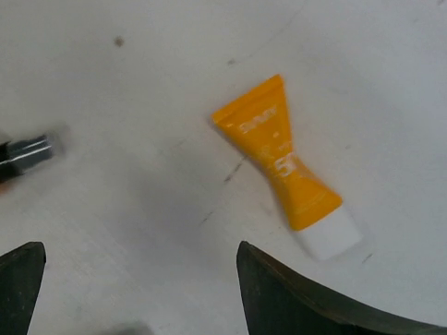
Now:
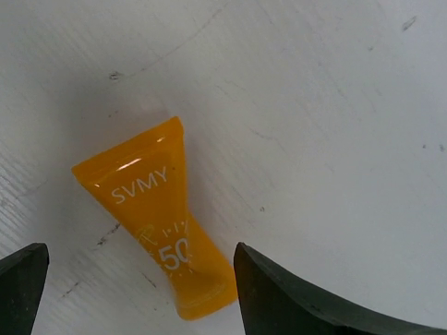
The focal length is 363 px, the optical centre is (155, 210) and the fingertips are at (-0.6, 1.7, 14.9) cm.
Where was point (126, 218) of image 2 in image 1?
[250, 143]
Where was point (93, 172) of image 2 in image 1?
[226, 114]
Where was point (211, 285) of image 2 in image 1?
[316, 190]
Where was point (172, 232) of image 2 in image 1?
[284, 147]
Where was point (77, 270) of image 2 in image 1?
[210, 202]
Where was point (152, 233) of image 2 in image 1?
[269, 150]
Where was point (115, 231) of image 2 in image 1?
[237, 170]
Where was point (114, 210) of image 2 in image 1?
[240, 143]
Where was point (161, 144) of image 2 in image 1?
[269, 92]
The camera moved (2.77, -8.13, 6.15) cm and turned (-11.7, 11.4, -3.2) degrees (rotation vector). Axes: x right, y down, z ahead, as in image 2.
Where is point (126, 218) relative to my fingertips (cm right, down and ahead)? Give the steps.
Same point in image 1: (250, 143)
Lens distortion: small
Corrected for the turn = (250, 143) rotated by (11.7, -11.4, 3.2) degrees = (185, 69)
Parallax in y = 69 − 218 = -149 px
Pixels from centre = 69 − 210 = -141 px
Depth = (focal length × move down − pixels from centre × move ahead) / parallax = (363 × (-8.13) − (-141) × 6.15) / (-149) = (-2951.19 − (-867.15)) / (-149) = -2084.04 / (-149) = 14.0 cm
Right of the camera = (x − centre x) × depth / focal length = (126 − 155) × 14.0 / 363 = -1.1 cm
Down from the camera = (y − centre y) × depth / focal length = (218 − 210) × 14.0 / 363 = 0.3 cm
From the fingertips = (right, down, depth) − fingertips = (-1.1, 0.3, 14.0) − (-0.6, 1.7, 14.9) = (-0.5, -1.4, -0.9) cm
Between the fingers? maybe
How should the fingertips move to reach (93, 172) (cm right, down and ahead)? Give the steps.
Same point in image 1: (226, 114)
Lens distortion: small
Corrected for the turn = (226, 114) rotated by (11.7, -11.4, 3.2) degrees = (163, 34)
Parallax in y = 34 − 172 = -138 px
Pixels from centre = 34 − 210 = -176 px
Depth = (focal length × move down − pixels from centre × move ahead) / parallax = (363 × (-8.13) − (-176) × 6.15) / (-138) = (-2951.19 − (-1082.4)) / (-138) = -1868.79 / (-138) = 13.5 cm
Right of the camera = (x − centre x) × depth / focal length = (93 − 155) × 13.5 / 363 = -2.3 cm
Down from the camera = (y − centre y) × depth / focal length = (172 − 210) × 13.5 / 363 = -1.4 cm
From the fingertips = (right, down, depth) − fingertips = (-2.3, -1.4, 13.5) − (-0.6, 1.7, 14.9) = (-1.7, -3.1, -1.4) cm
Between the fingers? no
